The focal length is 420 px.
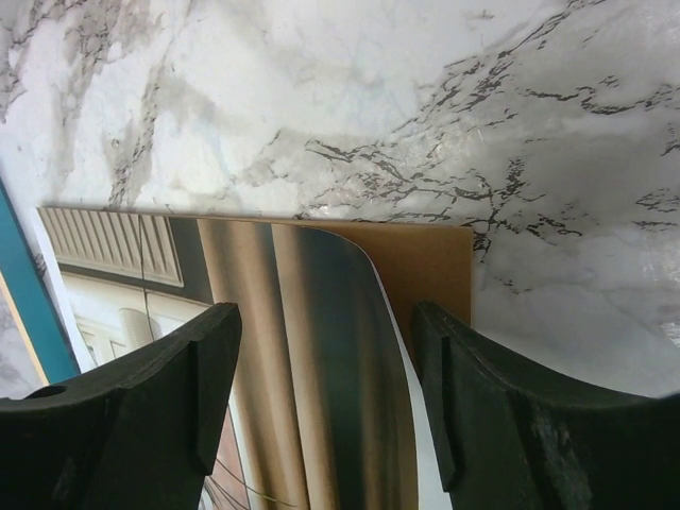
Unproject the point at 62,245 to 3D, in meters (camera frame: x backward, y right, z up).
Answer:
(-0.288, -0.196, 0.008)

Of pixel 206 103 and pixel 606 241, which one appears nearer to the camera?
pixel 606 241

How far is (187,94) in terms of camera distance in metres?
0.19

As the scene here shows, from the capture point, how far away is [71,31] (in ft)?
0.70

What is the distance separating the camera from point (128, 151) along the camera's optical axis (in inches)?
8.67

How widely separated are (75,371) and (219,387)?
276 millimetres

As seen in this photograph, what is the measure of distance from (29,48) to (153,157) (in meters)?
0.12

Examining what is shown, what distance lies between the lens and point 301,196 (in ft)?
0.56

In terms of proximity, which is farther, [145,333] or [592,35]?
[145,333]

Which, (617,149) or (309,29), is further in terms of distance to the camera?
(309,29)

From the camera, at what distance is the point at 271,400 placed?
21.4 cm

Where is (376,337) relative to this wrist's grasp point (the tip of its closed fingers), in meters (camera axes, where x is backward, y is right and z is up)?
(-0.017, 0.019, -0.012)

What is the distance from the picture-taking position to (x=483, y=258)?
13.7cm

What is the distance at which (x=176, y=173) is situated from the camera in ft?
0.67

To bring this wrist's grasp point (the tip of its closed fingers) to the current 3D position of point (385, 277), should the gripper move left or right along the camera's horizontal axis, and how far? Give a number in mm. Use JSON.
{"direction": "right", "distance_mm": 22}

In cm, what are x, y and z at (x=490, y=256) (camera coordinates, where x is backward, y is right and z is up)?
(-13.6, 4.8, 0.0)

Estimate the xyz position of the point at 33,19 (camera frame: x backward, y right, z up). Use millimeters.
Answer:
(-229, -172, 132)

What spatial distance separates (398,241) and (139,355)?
0.09m

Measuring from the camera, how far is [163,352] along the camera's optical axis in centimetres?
9.6

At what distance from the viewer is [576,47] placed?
108mm

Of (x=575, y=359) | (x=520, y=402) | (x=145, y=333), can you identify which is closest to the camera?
(x=520, y=402)

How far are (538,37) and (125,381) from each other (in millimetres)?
130

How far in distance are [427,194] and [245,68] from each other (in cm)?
8.9

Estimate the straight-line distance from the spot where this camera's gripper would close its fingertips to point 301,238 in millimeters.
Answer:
37

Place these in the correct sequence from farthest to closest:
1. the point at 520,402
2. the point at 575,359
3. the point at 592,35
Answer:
the point at 575,359 → the point at 592,35 → the point at 520,402

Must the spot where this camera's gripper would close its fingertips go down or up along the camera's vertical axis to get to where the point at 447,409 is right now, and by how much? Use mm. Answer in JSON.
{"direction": "down", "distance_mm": 19}

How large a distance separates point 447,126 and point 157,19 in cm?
14.0
